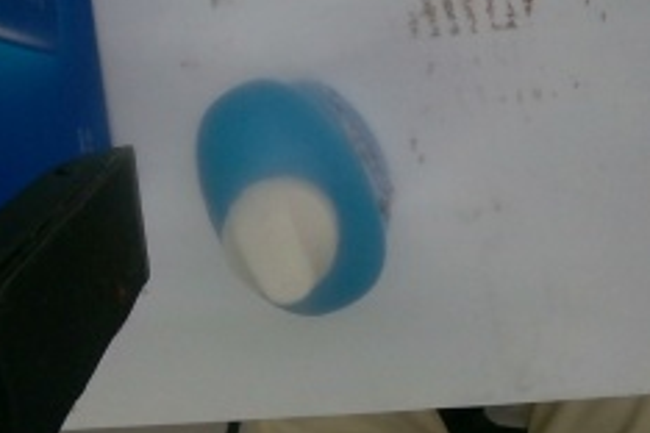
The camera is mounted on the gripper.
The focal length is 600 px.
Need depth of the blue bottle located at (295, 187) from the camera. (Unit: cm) Somewhere near 17.2 centimetres.
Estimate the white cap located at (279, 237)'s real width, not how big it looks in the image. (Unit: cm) Something like 3.3 centimetres.
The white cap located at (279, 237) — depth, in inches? Maybe 6.3 inches.
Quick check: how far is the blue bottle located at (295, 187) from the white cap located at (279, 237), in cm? 1.7 centimetres
